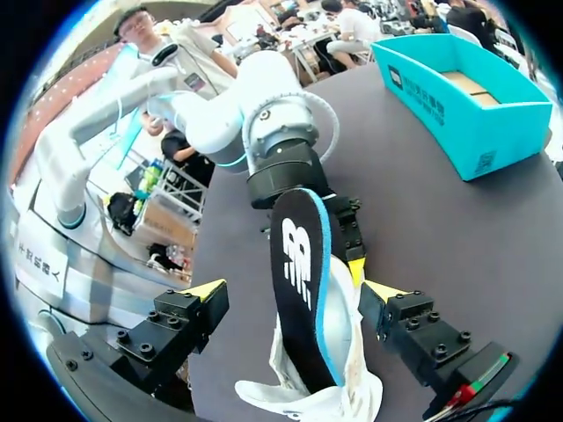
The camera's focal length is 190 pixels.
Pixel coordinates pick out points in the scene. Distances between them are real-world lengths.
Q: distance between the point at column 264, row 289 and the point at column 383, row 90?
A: Approximately 22.1 inches
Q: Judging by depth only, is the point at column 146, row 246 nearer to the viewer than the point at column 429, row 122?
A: Nope
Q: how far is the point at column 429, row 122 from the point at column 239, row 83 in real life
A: Approximately 13.4 inches
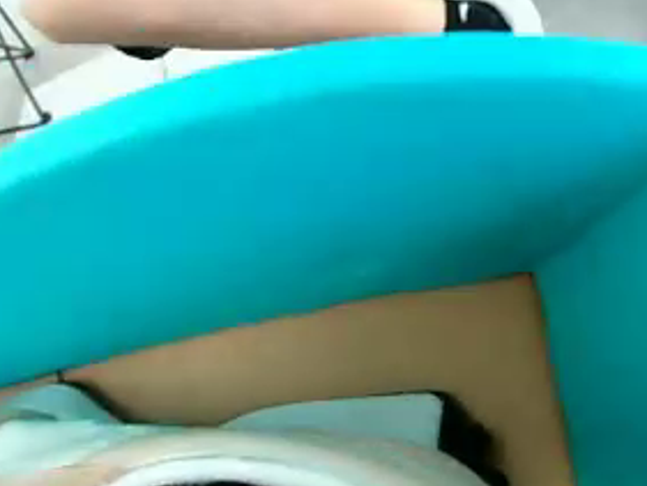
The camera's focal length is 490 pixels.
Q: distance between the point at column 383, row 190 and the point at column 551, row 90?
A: Approximately 1.5 inches
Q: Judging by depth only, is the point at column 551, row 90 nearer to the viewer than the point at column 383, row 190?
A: Yep
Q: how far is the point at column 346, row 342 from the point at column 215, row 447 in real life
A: Approximately 3.7 inches
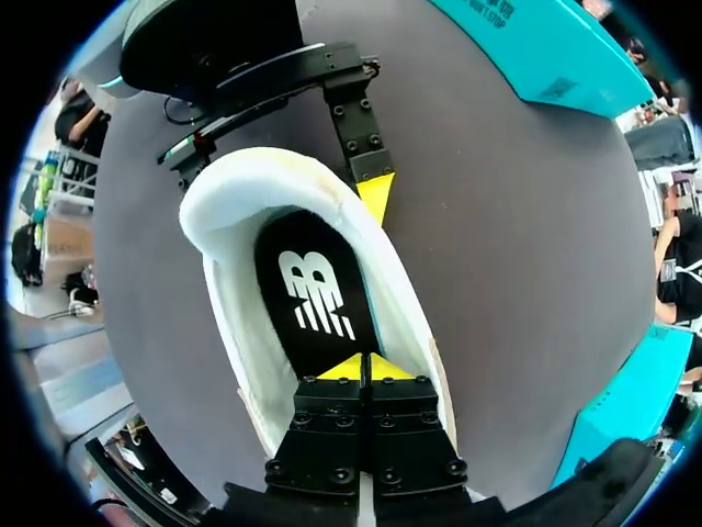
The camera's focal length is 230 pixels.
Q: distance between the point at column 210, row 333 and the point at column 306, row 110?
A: Approximately 8.5 inches
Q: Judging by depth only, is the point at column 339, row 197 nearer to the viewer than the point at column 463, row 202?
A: Yep
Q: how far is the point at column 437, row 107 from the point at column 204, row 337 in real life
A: Approximately 11.7 inches
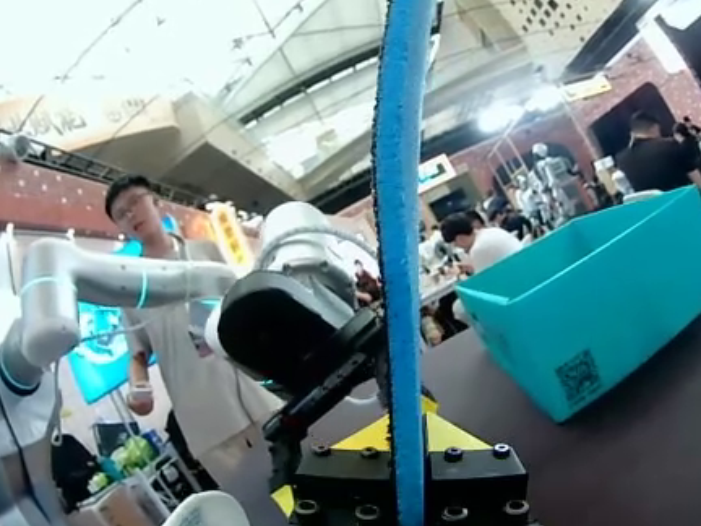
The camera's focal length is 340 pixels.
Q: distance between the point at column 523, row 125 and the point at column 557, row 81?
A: Approximately 48.1 inches
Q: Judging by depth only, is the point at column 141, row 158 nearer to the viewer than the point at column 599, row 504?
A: Nope
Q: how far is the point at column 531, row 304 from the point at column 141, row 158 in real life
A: Approximately 228.7 inches
